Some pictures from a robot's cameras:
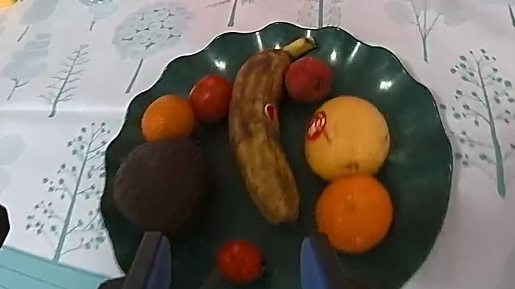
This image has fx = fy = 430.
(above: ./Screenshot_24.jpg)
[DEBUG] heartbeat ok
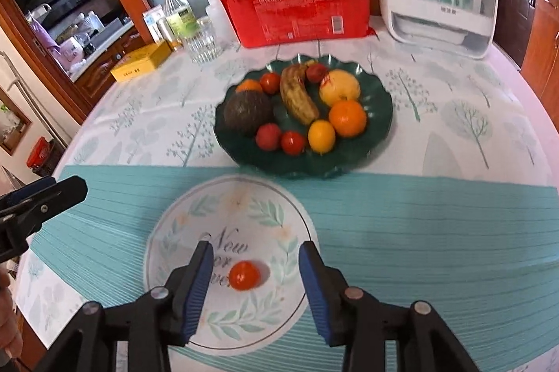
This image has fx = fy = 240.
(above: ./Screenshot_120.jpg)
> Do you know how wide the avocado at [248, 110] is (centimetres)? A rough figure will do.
7
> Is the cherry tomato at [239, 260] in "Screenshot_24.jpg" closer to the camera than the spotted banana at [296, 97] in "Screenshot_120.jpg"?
Yes.
